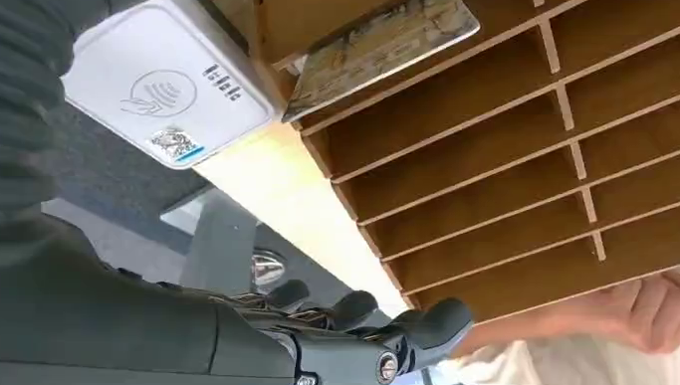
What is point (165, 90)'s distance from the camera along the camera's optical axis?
211mm

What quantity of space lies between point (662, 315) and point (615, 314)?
43 millimetres

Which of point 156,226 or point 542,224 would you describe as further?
point 156,226

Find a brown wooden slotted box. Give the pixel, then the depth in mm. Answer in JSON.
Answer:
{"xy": [540, 168], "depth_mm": 198}

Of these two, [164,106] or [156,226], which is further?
[156,226]

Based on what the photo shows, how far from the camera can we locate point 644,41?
15.5 cm

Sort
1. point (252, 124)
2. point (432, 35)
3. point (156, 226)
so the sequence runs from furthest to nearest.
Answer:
1. point (156, 226)
2. point (252, 124)
3. point (432, 35)

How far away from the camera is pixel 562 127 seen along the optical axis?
0.580 ft

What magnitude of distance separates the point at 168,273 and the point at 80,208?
59.0cm

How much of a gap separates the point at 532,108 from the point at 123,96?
0.190 meters

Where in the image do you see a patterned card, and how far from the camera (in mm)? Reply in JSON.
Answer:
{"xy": [383, 38], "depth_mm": 130}

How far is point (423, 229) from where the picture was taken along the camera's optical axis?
208mm

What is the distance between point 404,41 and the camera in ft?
0.388

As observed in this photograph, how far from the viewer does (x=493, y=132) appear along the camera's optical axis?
7.53 inches

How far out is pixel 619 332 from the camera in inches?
16.73

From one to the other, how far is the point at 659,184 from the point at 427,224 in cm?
10.5

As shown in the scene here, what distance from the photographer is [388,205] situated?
0.196 meters

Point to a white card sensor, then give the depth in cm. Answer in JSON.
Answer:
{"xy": [165, 93], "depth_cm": 21.2}

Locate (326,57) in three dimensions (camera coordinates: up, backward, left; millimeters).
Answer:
(45, -147, 5)

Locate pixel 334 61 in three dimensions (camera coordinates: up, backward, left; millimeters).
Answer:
(41, -137, 2)
